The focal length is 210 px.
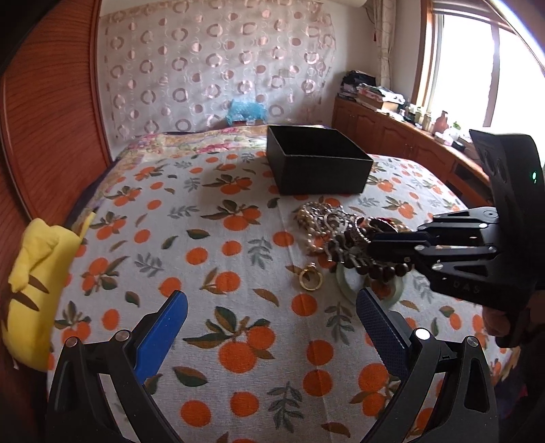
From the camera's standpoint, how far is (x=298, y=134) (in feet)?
1.071

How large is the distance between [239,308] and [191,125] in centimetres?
210.3

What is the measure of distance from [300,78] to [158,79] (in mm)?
1379

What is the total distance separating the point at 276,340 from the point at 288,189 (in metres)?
0.182

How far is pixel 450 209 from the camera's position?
295 millimetres

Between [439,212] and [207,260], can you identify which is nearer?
[207,260]

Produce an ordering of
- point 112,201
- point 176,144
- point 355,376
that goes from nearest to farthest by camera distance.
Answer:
1. point 355,376
2. point 112,201
3. point 176,144

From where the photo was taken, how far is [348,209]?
25.9 cm

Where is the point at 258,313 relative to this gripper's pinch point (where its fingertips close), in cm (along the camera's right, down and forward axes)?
(-1.1, 2.9, 2.5)

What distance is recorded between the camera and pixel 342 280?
178 mm

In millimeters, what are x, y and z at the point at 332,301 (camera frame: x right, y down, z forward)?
(51, 59, 166)

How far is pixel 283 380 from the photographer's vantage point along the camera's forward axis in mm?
118

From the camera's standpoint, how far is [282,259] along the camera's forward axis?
196 millimetres

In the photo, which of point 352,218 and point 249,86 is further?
point 249,86

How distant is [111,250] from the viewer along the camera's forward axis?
0.183 m

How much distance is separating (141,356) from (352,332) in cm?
14.8

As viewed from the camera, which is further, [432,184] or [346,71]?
[346,71]

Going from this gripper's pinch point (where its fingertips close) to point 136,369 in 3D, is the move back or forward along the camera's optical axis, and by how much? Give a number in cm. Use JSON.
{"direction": "back", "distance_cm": 8.0}

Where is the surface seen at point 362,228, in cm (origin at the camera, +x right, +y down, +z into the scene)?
(9.6, -0.4, 20.7)

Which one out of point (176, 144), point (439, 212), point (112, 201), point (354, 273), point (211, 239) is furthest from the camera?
point (176, 144)

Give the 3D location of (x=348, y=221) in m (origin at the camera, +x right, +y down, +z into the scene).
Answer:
(0.083, -0.011, 0.218)

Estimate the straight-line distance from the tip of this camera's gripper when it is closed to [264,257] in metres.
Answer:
0.067

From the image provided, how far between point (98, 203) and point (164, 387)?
75.8cm

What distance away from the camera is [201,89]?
154.9cm

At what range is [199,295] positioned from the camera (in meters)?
0.162

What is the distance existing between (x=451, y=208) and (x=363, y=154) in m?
0.235

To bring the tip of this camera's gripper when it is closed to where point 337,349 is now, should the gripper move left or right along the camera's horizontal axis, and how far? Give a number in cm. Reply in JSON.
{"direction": "right", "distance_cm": 5.0}
